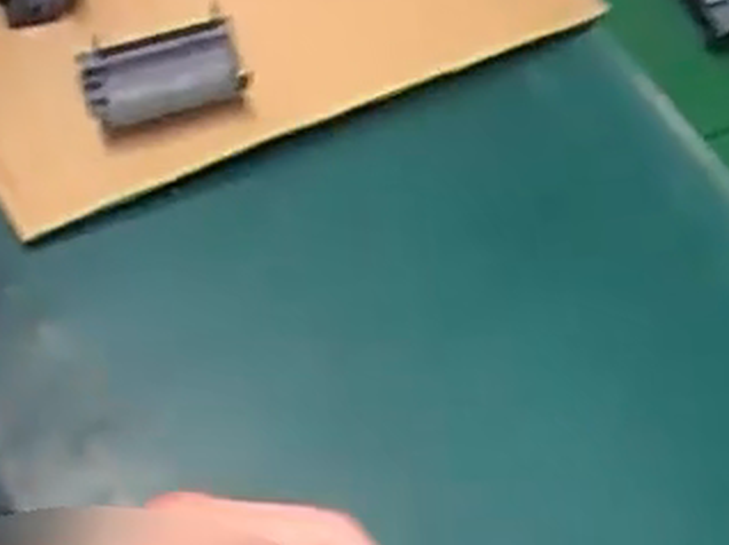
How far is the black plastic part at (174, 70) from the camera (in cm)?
60.7
